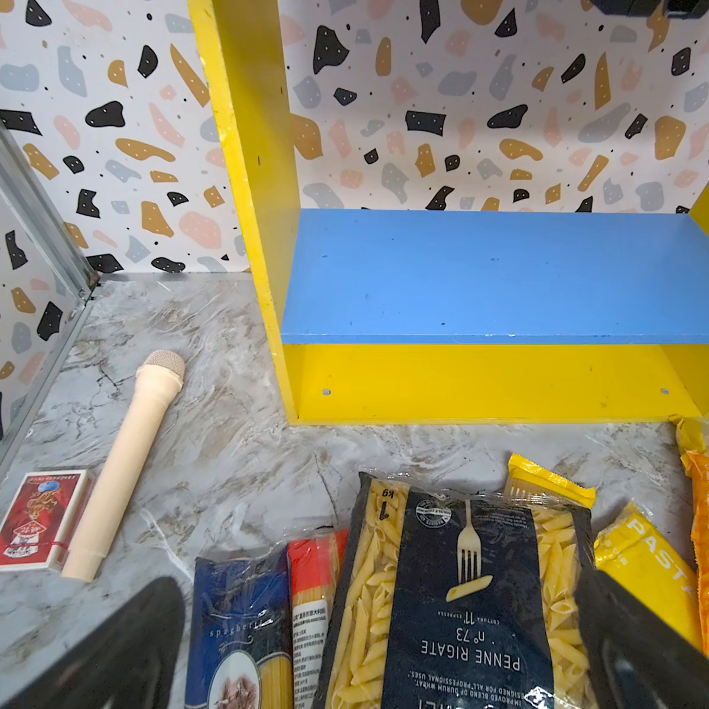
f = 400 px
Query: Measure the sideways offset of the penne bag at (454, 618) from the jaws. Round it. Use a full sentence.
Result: Measured left/right from the fingertips, the penne bag at (454, 618) sits 5 centimeters to the right.
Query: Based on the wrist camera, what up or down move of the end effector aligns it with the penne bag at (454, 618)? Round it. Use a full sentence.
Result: Seen from the wrist camera, the penne bag at (454, 618) sits off the gripper axis vertically, at 18 centimeters down.
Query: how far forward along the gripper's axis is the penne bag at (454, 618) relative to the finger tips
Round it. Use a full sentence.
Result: The along-axis distance from the fingertips to the penne bag at (454, 618) works out to 12 centimeters.
